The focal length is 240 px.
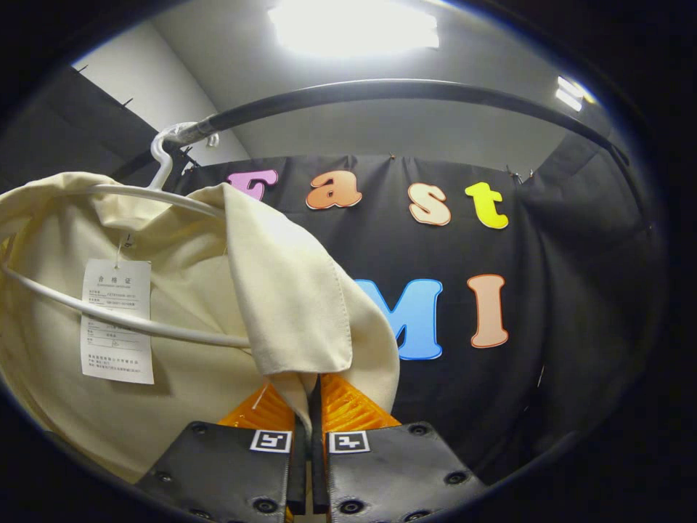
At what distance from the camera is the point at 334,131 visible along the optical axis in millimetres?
2118

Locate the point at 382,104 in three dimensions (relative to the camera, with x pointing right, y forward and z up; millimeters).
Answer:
(401, 1732, 1669)

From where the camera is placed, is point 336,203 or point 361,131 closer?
point 336,203

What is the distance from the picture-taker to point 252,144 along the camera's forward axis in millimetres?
2279

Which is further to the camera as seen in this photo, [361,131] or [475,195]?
[361,131]

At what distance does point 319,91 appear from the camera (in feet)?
0.361

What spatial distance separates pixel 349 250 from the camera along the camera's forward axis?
0.807 m

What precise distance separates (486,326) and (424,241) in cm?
40.8

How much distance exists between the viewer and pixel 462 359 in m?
0.642

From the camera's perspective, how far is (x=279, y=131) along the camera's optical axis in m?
2.108

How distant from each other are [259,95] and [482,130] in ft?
7.419

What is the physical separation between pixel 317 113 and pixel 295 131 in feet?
1.169

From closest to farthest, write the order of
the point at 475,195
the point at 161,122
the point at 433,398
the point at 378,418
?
the point at 378,418, the point at 433,398, the point at 475,195, the point at 161,122

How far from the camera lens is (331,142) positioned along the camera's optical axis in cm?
226.3

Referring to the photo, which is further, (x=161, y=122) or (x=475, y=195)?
(x=161, y=122)

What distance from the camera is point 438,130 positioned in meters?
1.929

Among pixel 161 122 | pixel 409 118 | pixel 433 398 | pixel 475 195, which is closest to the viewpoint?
pixel 433 398

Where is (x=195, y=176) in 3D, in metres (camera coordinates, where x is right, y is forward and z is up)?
(-0.821, 1.008, 0.552)

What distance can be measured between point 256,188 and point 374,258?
63.3cm

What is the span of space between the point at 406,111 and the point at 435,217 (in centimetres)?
172.7

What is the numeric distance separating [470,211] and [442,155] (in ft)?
6.123

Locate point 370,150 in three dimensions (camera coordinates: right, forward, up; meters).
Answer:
(0.290, 2.340, 1.394)

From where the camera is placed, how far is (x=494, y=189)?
91.4 centimetres
